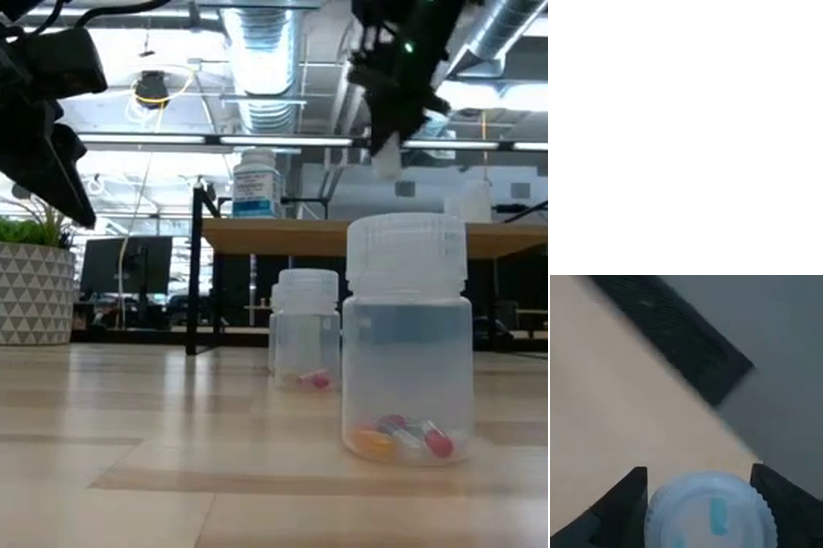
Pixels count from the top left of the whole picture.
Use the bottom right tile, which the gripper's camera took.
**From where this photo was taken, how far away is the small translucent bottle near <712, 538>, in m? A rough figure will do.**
Close to 0.07 metres.

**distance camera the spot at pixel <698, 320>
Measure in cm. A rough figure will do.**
Around 72 centimetres.

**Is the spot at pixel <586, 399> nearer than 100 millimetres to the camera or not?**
no

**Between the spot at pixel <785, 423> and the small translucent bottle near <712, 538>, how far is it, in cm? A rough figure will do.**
I'd say 128 centimetres.

